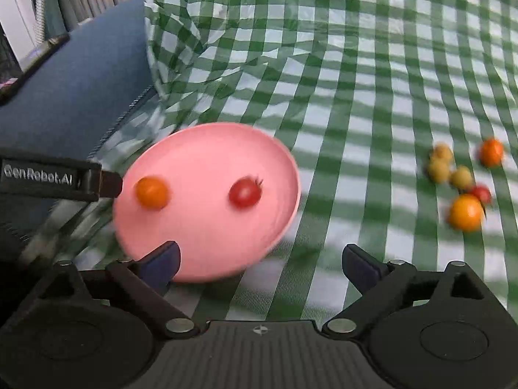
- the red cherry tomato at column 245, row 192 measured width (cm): 3.2
